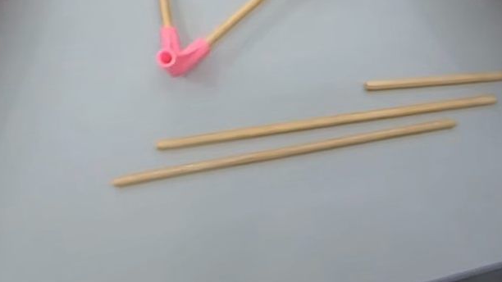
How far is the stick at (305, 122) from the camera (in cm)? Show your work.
Endpoints: (155, 146), (495, 97)
Real span ≈ 19.2 cm
Apparent span = √((495 − 155)² + (146 − 97)²) = 344 px
Focal length ≈ 490 px
Distance from the camera = focal length × real span / apparent span = 490 × 19.2 / 344 = 27.3 cm
